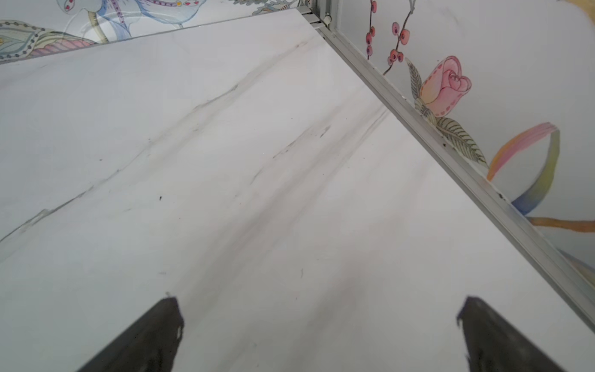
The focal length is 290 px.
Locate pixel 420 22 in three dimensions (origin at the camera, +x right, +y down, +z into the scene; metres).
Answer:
(0.143, -0.176, 0.308)

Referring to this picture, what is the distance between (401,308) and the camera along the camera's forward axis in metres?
0.178

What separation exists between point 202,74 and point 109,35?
18.0 centimetres

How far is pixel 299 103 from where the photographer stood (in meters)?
0.287

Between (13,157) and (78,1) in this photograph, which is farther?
(78,1)

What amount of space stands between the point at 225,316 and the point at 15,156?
8.74 inches

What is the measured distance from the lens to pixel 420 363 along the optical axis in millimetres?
162

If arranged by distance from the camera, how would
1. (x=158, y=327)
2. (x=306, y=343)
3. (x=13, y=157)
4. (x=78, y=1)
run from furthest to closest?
(x=78, y=1) → (x=13, y=157) → (x=306, y=343) → (x=158, y=327)

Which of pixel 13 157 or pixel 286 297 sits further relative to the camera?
pixel 13 157

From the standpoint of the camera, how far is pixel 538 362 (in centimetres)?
6.7

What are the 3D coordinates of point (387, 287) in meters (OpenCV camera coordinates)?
(0.057, 0.058, 0.185)

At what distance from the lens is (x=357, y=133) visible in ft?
0.857

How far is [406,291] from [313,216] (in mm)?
76

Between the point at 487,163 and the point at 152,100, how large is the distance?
346mm

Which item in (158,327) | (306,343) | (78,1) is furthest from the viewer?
(78,1)

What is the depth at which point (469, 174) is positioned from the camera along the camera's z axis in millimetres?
286

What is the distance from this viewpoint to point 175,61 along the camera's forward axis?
0.330 metres

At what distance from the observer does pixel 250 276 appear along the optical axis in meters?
0.191

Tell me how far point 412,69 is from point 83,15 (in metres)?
0.423

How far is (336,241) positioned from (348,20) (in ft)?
1.191

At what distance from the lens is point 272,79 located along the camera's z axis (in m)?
0.312

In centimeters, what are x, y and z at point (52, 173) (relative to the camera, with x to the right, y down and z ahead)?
(-19.1, -1.1, 24.1)

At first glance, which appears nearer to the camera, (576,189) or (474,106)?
(576,189)
